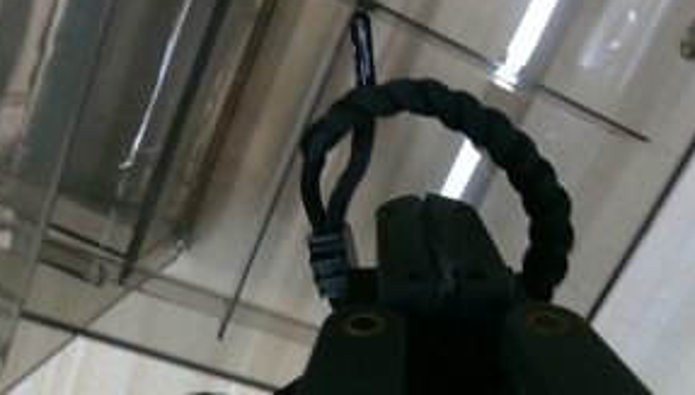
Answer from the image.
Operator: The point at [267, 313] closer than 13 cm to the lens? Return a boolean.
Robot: false
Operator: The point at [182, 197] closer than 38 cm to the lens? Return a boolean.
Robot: true
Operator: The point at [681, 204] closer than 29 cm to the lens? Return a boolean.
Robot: true
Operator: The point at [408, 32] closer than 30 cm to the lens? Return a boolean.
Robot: true
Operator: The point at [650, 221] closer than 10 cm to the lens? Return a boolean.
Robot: false
